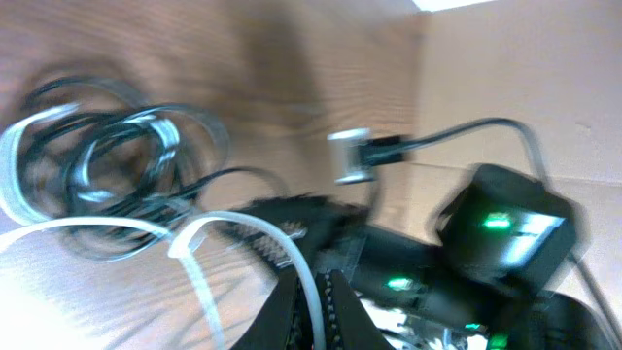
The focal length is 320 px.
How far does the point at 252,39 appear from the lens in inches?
14.64

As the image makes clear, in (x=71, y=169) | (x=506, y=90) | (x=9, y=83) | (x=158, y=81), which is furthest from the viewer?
(x=506, y=90)

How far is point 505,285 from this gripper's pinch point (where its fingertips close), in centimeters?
16.4

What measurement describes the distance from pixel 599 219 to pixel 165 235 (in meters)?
0.832

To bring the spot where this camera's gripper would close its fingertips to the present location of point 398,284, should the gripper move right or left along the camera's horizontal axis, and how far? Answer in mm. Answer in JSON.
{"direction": "right", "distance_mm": 61}

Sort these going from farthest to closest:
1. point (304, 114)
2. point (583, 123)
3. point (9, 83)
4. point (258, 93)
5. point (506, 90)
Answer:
point (506, 90), point (583, 123), point (304, 114), point (258, 93), point (9, 83)

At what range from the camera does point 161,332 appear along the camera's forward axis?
32.5 cm

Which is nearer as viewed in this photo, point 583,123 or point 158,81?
point 158,81

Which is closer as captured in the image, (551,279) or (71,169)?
(551,279)

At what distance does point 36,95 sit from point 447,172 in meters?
0.826

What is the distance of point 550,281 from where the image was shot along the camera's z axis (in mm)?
183

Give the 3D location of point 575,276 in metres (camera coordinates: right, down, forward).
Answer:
(0.568, 0.219, 0.676)

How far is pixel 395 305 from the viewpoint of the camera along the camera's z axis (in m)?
0.225

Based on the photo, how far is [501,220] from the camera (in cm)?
18.2

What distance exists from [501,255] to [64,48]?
1.085ft

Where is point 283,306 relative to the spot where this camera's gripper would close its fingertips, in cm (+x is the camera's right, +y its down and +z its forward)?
(-0.6, -0.5, -2.5)

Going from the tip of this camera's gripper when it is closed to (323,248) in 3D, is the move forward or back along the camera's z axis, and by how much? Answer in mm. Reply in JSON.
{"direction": "forward", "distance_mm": 115}

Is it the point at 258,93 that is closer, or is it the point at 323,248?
the point at 323,248

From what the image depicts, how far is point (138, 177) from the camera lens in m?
0.284

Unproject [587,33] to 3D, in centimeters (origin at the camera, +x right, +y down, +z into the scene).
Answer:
(56.7, -29.3, 64.7)

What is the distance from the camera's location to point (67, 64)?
233 mm

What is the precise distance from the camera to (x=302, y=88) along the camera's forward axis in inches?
18.09

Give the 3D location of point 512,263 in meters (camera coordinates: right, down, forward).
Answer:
(0.120, 0.053, 0.188)

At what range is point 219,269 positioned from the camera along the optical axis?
1.237 ft

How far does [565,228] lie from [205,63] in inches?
12.95

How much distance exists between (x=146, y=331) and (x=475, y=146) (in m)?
0.781

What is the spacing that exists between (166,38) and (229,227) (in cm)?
18.7
